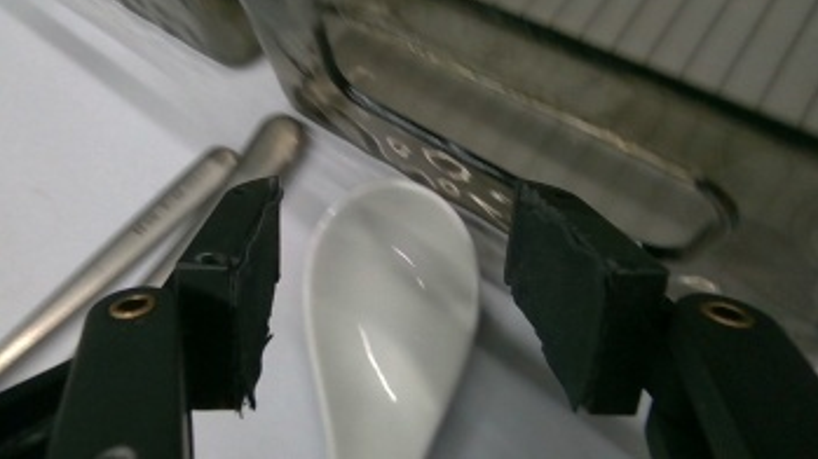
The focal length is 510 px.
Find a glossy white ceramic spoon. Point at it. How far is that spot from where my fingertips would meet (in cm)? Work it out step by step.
Where the fingertips would meet: at (384, 208), depth ≈ 11.2 cm
Glossy white ceramic spoon: at (390, 286), depth ≈ 12.6 cm
Forward = object depth - fingertip depth = 12.6 - 11.2 = 1.4 cm
Right of the fingertips ≈ 0.3 cm
Down from the fingertips ≈ 2.0 cm
Total distance = √(forward² + right² + down²) = √(1.4² + 0.3² + 2.0²) = 2.5 cm
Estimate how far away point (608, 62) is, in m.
0.067
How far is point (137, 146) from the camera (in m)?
0.174
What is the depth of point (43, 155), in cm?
18.1
